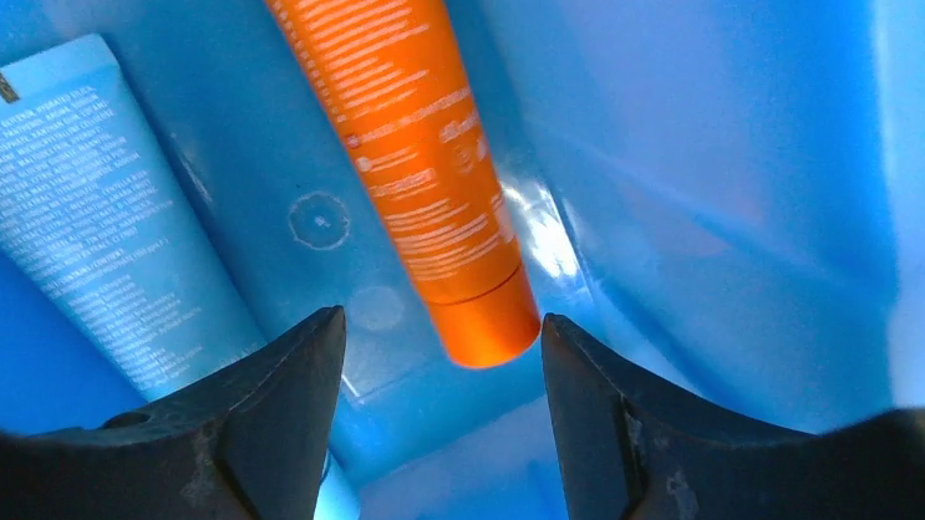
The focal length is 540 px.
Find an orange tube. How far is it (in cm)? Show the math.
Pixel: (417, 147)
Edge pixels: (357, 171), (475, 109)
Apparent size = √((475 - 357)² + (171 - 109)²) = 133 px
Actual size ≈ 3.0 cm
Depth = focal length · actual size / apparent size = 540 · 3.0 / 133 = 12.2 cm
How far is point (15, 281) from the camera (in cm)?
12.4
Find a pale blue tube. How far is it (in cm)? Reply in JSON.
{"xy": [81, 222], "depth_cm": 12.3}
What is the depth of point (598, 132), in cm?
10.4
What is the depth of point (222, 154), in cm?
13.9
